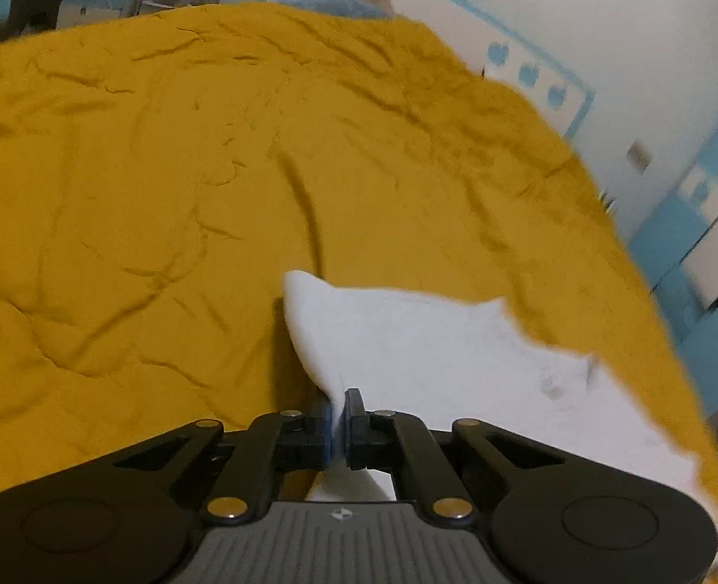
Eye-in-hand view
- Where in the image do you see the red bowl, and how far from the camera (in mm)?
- Red bowl not found
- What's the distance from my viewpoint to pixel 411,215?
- Approximately 437 mm
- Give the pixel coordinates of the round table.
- Not in this picture
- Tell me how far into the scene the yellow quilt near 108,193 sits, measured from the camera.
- Approximately 234 mm
